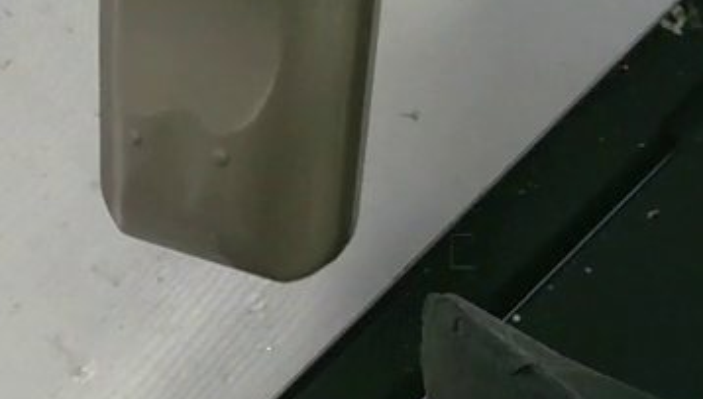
<question>Estimate the distance from the camera to the spot at [474, 10]. Answer in inches.</question>
<answer>12.9 inches</answer>
<question>Estimate the distance from the camera to the spot at [450, 116]. Answer in inches.</question>
<answer>12.6 inches</answer>
<question>Estimate the distance from the camera to the spot at [55, 52]. Answer in inches.</question>
<answer>13.1 inches</answer>
<question>Estimate the distance from the camera to the spot at [434, 103]. Answer in inches.</question>
<answer>12.7 inches</answer>
<question>Estimate the distance from the camera to the spot at [165, 54]. Answer in inches.</question>
<answer>5.2 inches</answer>
